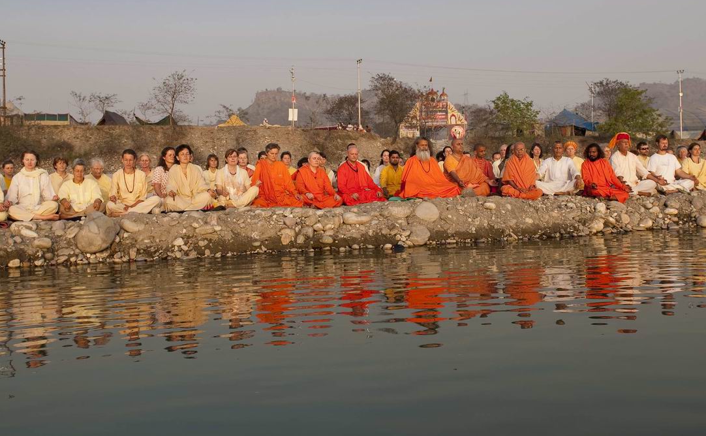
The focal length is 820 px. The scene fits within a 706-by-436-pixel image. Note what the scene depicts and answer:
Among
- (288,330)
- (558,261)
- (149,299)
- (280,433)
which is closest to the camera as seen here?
(280,433)

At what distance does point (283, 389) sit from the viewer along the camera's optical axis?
12.5ft

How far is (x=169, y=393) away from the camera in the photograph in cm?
382

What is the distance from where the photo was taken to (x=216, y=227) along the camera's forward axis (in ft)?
39.5

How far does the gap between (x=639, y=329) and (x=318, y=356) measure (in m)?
1.97

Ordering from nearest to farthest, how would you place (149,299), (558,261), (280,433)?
(280,433)
(149,299)
(558,261)

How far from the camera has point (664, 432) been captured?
3029 mm

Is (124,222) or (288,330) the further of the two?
(124,222)

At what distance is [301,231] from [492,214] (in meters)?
3.13

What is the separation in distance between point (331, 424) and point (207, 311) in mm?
3262

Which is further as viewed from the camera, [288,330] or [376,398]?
[288,330]

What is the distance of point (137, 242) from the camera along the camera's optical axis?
11667 millimetres

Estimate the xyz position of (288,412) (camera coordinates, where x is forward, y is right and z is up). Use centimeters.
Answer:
(345, -27, -83)

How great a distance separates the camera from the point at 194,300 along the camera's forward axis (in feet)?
22.9

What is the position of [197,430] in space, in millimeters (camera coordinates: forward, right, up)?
(3268, -624, -852)

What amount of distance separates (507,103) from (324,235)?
163 ft

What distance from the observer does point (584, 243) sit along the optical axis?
1173cm

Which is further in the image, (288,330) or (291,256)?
(291,256)

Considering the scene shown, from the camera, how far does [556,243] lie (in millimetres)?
12056

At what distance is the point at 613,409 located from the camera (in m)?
3.34

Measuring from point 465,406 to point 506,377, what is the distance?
19.4 inches

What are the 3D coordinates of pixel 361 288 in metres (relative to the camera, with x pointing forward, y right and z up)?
(7.45, 0.08, -0.64)

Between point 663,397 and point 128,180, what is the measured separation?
1094cm
